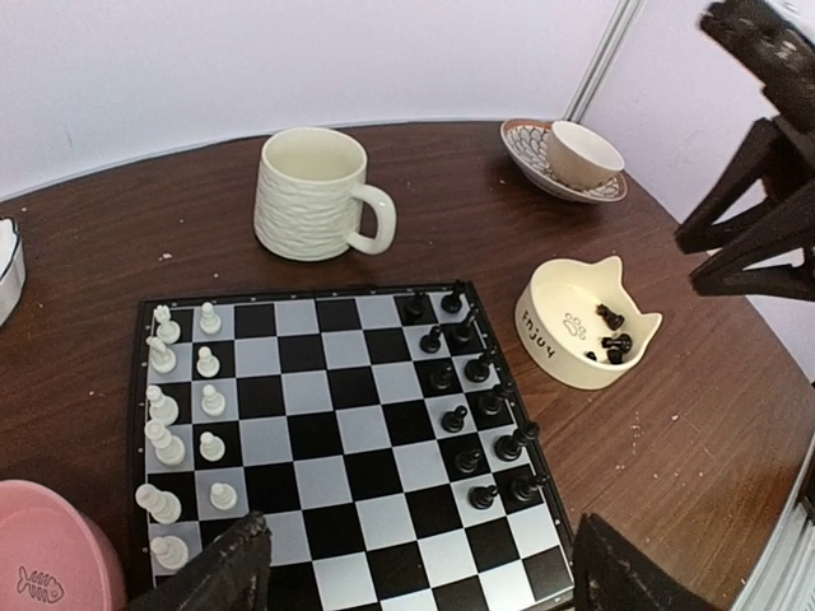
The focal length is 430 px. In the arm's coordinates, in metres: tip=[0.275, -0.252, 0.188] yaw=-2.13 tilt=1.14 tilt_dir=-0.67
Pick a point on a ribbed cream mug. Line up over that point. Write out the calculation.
Ribbed cream mug: at (312, 190)
Where the gripper would land: (355, 585)
Error right in the image ≈ -0.066 m
Error up in the image ≈ 0.256 m
Image right, in the arm's axes = (cos(yaw), sin(yaw)) = (cos(-2.13), sin(-2.13)) = (-0.531, -0.848)
Image up, in the arm's axes = (-sin(yaw), cos(yaw)) = (0.848, -0.531)
Move = error right × image right + error up × image up = -0.066 × (-0.531, -0.848) + 0.256 × (0.848, -0.531) = (0.252, -0.080) m
Goal = tip + move = (0.275, -0.252) + (0.252, -0.080) = (0.527, -0.332) m
Length of the move = √(0.252² + (-0.080)²) = 0.264 m
Lined up before the move (within 0.02 m)? 0.264 ≥ 0.02, so no
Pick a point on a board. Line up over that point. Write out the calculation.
Board: at (340, 451)
Where the gripper would land: (355, 585)
Error right in the image ≈ -0.016 m
Error up in the image ≈ 0.083 m
Image right, in the arm's axes = (cos(yaw), sin(yaw)) = (cos(-2.13), sin(-2.13)) = (-0.531, -0.848)
Image up, in the arm's axes = (-sin(yaw), cos(yaw)) = (0.848, -0.531)
Move = error right × image right + error up × image up = -0.016 × (-0.531, -0.848) + 0.083 × (0.848, -0.531) = (0.079, -0.031) m
Goal = tip + move = (0.275, -0.252) + (0.079, -0.031) = (0.354, -0.283) m
Length of the move = √(0.079² + (-0.031)²) = 0.085 m
Lined up before the move (within 0.02 m)? 0.085 ≥ 0.02, so no
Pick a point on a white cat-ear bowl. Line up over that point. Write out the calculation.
White cat-ear bowl: at (562, 315)
Where the gripper would land: (355, 585)
Error right in the image ≈ 0.177 m
Error up in the image ≈ 0.241 m
Image right, in the arm's axes = (cos(yaw), sin(yaw)) = (cos(-2.13), sin(-2.13)) = (-0.531, -0.848)
Image up, in the arm's axes = (-sin(yaw), cos(yaw)) = (0.848, -0.531)
Move = error right × image right + error up × image up = 0.177 × (-0.531, -0.848) + 0.241 × (0.848, -0.531) = (0.110, -0.278) m
Goal = tip + move = (0.275, -0.252) + (0.110, -0.278) = (0.385, -0.530) m
Length of the move = √(0.110² + (-0.278)²) = 0.299 m
Lined up before the move (within 0.02 m)? 0.299 ≥ 0.02, so no
